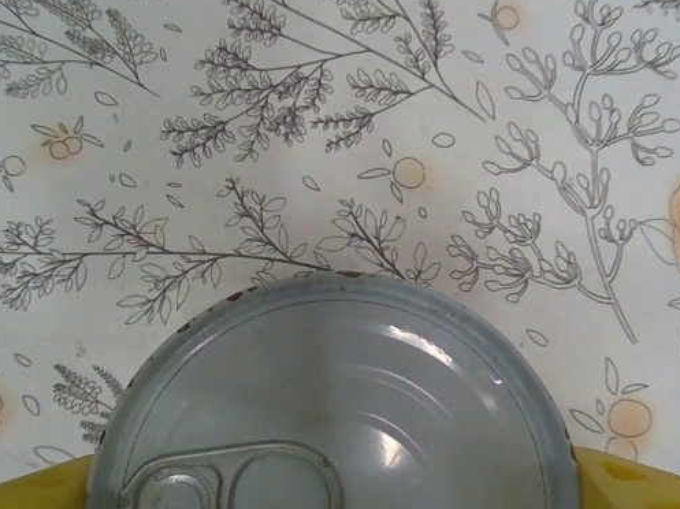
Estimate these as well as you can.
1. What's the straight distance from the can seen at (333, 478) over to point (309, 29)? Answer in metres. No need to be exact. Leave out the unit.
0.12
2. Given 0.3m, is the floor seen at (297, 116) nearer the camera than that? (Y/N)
Y
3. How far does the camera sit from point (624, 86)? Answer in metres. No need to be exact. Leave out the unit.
0.16
